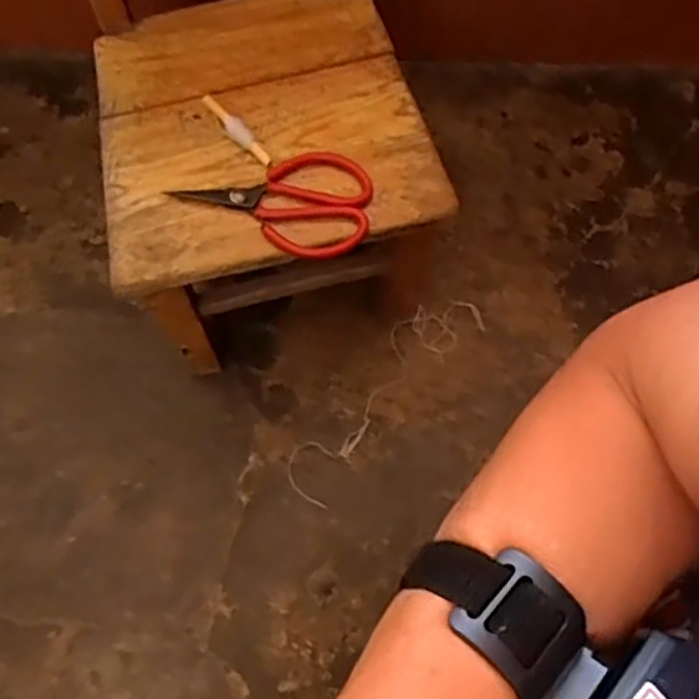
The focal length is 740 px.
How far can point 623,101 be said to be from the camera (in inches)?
36.03

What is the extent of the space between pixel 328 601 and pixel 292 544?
6.6 cm

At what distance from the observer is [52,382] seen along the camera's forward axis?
0.785 metres

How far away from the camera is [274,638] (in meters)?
0.717

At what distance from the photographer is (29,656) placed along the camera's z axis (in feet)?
2.346

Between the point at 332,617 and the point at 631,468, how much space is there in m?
0.520

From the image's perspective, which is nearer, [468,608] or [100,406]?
[468,608]

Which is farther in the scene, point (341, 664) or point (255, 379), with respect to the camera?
point (255, 379)

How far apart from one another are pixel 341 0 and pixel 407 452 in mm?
435

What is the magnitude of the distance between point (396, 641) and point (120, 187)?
1.501 ft

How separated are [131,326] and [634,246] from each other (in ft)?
1.909

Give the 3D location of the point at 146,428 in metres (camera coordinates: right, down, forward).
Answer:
(-0.211, 0.082, 0.772)

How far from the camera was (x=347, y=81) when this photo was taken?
0.622m

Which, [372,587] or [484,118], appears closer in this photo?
[372,587]

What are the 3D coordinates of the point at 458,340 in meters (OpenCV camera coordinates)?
(0.119, -0.010, 0.814)

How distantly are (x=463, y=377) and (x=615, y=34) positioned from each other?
0.549 m

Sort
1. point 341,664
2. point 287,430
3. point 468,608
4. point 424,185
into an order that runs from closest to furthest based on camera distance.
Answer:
point 468,608 < point 424,185 < point 341,664 < point 287,430

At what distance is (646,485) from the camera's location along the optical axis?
26.2 cm

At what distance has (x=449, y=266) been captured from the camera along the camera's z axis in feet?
2.766

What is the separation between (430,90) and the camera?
2.954 feet

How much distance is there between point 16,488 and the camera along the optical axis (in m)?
0.762

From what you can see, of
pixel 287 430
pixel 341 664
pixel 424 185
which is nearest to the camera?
pixel 424 185

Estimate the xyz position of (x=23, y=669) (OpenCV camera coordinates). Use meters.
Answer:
(-0.313, 0.307, 0.711)
